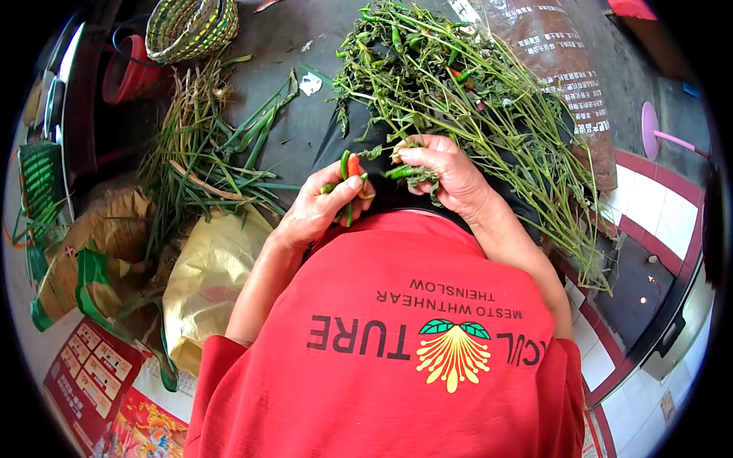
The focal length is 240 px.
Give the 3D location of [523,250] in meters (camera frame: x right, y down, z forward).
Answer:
(0.190, 0.022, 0.233)

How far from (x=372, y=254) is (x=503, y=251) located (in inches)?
6.74

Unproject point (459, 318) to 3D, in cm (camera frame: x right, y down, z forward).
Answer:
(7.3, 6.6, 16.1)

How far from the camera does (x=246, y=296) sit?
10.72 inches

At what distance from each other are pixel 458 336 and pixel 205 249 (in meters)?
0.684

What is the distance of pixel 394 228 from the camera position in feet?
0.861

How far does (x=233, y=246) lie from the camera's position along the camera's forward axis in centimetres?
62.2

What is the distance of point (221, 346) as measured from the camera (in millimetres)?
206

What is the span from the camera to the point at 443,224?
0.269m

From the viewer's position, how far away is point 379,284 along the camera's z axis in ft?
0.563

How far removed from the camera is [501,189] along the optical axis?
11.11 inches

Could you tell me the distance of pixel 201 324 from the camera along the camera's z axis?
350 mm

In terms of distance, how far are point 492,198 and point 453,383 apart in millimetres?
194

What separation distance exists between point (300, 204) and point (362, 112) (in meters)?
0.135

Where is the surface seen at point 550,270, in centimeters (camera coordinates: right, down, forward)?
(23.6, 4.9, 22.5)

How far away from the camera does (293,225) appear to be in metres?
0.252

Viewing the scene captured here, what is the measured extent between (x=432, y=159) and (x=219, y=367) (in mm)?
306
